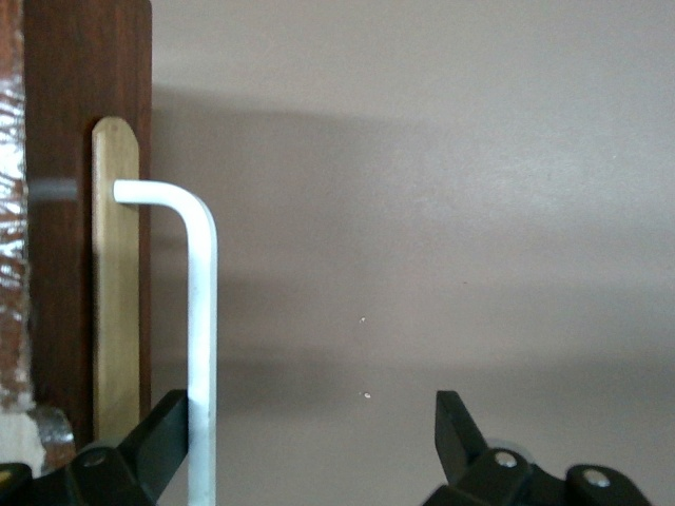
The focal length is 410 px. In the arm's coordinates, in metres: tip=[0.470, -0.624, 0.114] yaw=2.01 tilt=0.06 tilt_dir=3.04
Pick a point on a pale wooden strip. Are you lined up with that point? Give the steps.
Pale wooden strip: pixel (114, 286)
Where the gripper would land: (321, 340)
Gap right in the picture ≈ -0.065 m
Gap up in the picture ≈ 0.055 m
Picture right, in the arm's axes = (cos(yaw), sin(yaw)) = (cos(2.01), sin(2.01)) = (-0.425, 0.905)
Picture up, in the arm's axes = (-sin(yaw), cos(yaw)) = (-0.905, -0.425)
Move = gap right × picture right + gap up × picture up = -0.065 × (-0.425, 0.905) + 0.055 × (-0.905, -0.425) = (-0.022, -0.082) m
New position = tip + move = (0.470, -0.624) + (-0.022, -0.082) = (0.448, -0.706) m
Length of the move = √((-0.022)² + (-0.082)²) = 0.085 m
Lined up (within 0.02 m)? 0.085 ≥ 0.02, so no
